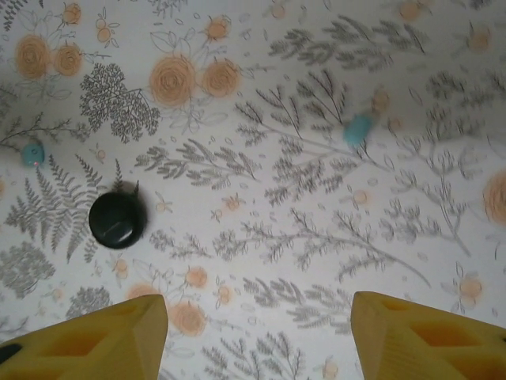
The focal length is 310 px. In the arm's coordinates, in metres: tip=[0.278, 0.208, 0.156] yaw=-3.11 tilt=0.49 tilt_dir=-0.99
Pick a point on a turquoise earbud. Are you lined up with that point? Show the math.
Turquoise earbud: at (360, 129)
Going straight down, the gripper lands at: (308, 231)
Gap right in the image: about 0.037 m
Gap up in the image: about 0.071 m
Image right, in the arm's axes = (cos(yaw), sin(yaw)) = (cos(-3.11), sin(-3.11)) = (-1.000, -0.032)
Image up, in the arm's axes = (-sin(yaw), cos(yaw)) = (0.032, -1.000)
Move = gap right * image right + gap up * image up = 0.037 * (-1.000, -0.032) + 0.071 * (0.032, -1.000) = (-0.035, -0.072) m
Target = tip + move = (0.278, 0.208) + (-0.035, -0.072) = (0.243, 0.136) m
Length of the move = sqrt((-0.035)^2 + (-0.072)^2) = 0.080 m
Lined up (within 0.02 m)? 0.080 >= 0.02, so no
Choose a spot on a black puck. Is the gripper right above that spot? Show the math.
Black puck: at (117, 219)
Going straight down, the gripper lands at: (308, 231)
Gap right in the image: about -0.149 m
Gap up in the image: about 0.009 m
Image right, in the arm's axes = (cos(yaw), sin(yaw)) = (cos(-3.11), sin(-3.11)) = (-1.000, -0.032)
Image up, in the arm's axes = (-sin(yaw), cos(yaw)) = (0.032, -1.000)
Move = gap right * image right + gap up * image up = -0.149 * (-1.000, -0.032) + 0.009 * (0.032, -1.000) = (0.149, -0.004) m
Target = tip + move = (0.278, 0.208) + (0.149, -0.004) = (0.427, 0.204) m
Length of the move = sqrt(0.149^2 + (-0.004)^2) = 0.149 m
Lined up (within 0.02 m)? 0.149 >= 0.02, so no
